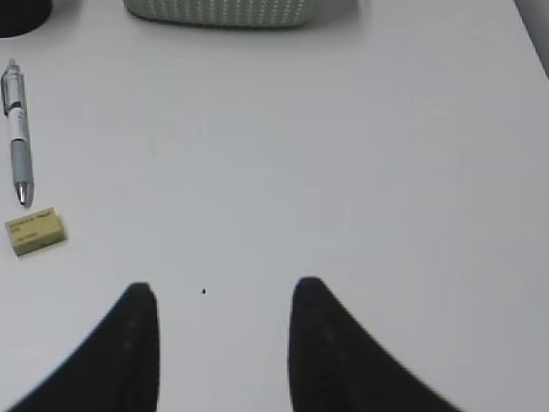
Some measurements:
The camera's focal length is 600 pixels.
> Please tell me the depth of the surface at (109, 156) as seen from the camera. [millimetres] No need to be exact. Tell me briefly.
Close to 420 millimetres.
> Depth estimate for the surface at (299, 271), please. [millimetres] No need to be exact. Tell me briefly.
Depth: 383 millimetres.
> Give me the range from the camera to the surface at (320, 65). [millimetres] No need to be exact. Tell me briefly.
Roughly 499 millimetres from the viewpoint.
